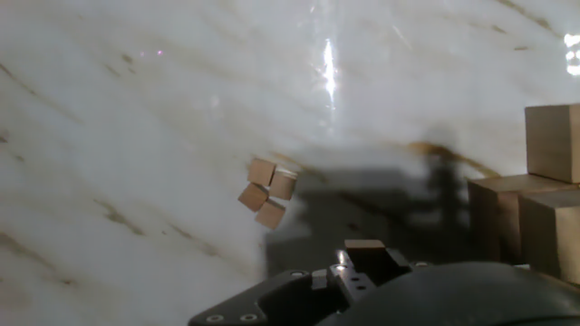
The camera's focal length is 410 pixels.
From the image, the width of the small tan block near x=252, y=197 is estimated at 2.0 centimeters.
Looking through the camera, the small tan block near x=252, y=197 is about 35.2 centimeters away.
